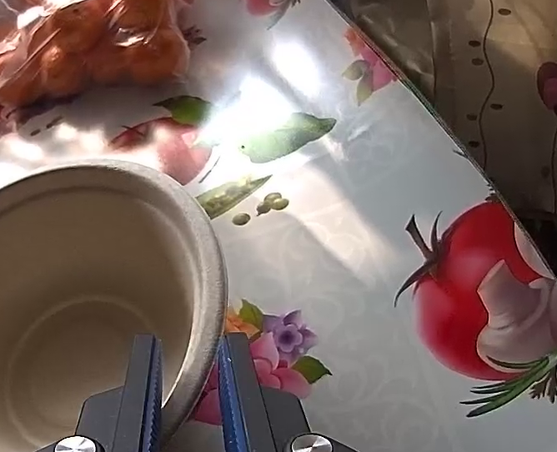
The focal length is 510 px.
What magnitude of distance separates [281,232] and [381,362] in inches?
2.89

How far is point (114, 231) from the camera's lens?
184 millimetres

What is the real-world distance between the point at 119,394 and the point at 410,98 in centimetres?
18.2

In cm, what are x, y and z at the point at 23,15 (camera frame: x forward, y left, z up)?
(30.7, 17.4, 15.0)

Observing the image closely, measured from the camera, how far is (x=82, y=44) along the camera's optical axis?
0.977ft

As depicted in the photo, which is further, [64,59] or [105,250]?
[64,59]

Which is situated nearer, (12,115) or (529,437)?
(529,437)

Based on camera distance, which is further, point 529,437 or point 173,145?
point 173,145

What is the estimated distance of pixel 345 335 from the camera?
185 millimetres

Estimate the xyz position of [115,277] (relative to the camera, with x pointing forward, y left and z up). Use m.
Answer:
(0.189, 0.062, -0.020)

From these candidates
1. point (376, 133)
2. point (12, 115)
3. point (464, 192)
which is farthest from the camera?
point (12, 115)

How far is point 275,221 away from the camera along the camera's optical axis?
22.5cm

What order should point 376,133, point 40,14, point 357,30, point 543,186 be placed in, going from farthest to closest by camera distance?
1. point 543,186
2. point 40,14
3. point 357,30
4. point 376,133

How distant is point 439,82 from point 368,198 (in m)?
0.21

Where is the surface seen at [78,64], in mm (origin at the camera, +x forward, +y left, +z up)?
(309, 129, 108)

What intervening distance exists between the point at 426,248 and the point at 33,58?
0.27 m

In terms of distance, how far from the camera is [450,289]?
7.28 inches

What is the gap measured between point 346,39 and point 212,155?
0.10 metres

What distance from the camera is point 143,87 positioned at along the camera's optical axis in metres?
0.32

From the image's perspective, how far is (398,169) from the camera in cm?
22.1

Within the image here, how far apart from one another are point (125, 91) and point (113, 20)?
49 millimetres

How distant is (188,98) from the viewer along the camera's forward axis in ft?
0.98

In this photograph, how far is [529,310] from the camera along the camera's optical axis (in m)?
0.17
